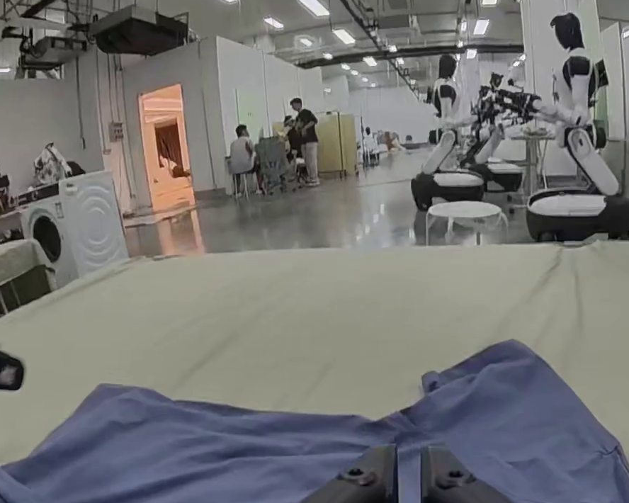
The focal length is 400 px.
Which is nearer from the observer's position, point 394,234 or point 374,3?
point 394,234

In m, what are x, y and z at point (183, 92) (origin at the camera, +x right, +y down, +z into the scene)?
(-2.649, -3.075, 7.399)

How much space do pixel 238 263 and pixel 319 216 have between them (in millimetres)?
3619

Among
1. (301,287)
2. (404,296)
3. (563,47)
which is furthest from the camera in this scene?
(563,47)

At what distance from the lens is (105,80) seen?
7.095 meters

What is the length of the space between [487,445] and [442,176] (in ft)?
12.399

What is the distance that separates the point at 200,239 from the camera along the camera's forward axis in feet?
14.622

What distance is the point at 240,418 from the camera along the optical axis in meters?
0.427

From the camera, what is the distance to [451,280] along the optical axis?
784mm

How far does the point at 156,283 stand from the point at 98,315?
8.43 inches

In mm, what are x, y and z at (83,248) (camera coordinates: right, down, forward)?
(-1685, -50, 2669)

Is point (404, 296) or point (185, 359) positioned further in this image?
point (404, 296)

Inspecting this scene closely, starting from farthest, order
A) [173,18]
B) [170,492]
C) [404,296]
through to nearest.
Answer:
[173,18]
[404,296]
[170,492]

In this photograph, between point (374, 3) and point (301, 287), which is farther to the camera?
point (374, 3)

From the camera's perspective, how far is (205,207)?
269.65 inches

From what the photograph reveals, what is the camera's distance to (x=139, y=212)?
7.521 meters

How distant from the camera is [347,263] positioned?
3.248 ft

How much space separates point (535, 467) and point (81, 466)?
18.29 inches

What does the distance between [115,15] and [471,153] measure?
6174 mm

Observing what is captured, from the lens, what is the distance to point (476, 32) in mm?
7031

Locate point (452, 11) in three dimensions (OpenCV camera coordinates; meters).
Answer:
(2.614, -5.129, 7.229)

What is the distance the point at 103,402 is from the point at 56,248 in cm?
266.7

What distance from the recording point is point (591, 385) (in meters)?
0.370
